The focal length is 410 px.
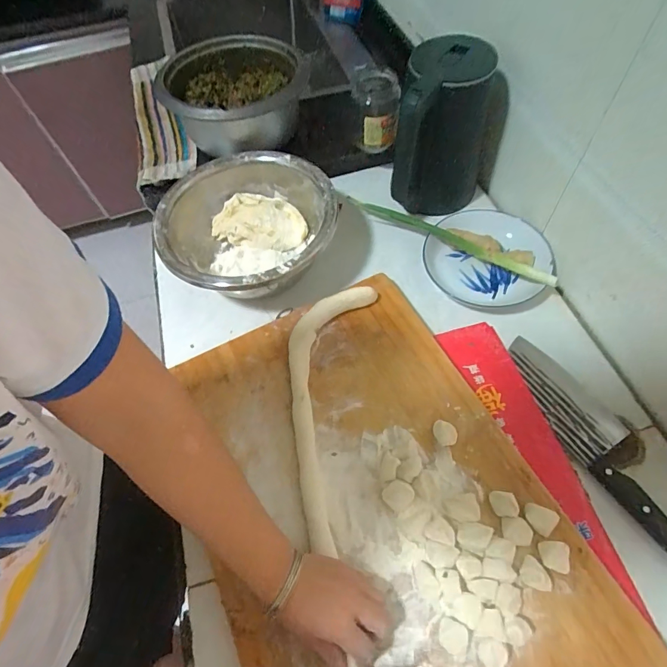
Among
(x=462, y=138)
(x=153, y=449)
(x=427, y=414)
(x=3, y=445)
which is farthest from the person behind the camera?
(x=462, y=138)

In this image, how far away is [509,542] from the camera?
0.429 meters

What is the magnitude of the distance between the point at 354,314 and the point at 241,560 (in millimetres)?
346

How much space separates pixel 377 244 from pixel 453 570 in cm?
49.5

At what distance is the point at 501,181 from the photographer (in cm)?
70.8

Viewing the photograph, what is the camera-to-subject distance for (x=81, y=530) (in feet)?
1.232

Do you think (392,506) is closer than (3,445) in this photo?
No

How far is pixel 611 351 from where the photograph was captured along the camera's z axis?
22.82 inches

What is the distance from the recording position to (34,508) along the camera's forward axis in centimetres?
25.4

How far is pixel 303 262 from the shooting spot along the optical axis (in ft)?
1.843

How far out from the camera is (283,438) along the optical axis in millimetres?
519

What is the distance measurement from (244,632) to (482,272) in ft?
1.857

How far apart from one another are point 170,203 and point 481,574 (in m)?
0.647

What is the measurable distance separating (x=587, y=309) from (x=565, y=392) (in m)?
0.131

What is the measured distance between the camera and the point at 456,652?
0.393 metres

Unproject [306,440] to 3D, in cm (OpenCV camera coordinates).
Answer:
(-3.3, 12.9, 48.8)

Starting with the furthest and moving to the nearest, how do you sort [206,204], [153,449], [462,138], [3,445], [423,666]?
[206,204] > [462,138] > [423,666] > [153,449] > [3,445]

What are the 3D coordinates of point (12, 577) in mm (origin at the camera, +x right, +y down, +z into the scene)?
(-203, 154, 257)

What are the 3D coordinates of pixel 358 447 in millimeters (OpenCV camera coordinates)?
(31, 142, 505)

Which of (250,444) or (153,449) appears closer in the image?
(153,449)

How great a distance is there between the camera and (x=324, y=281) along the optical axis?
69.0 centimetres

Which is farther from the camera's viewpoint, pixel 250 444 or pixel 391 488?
pixel 250 444

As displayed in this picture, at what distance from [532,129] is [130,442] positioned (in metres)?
0.714
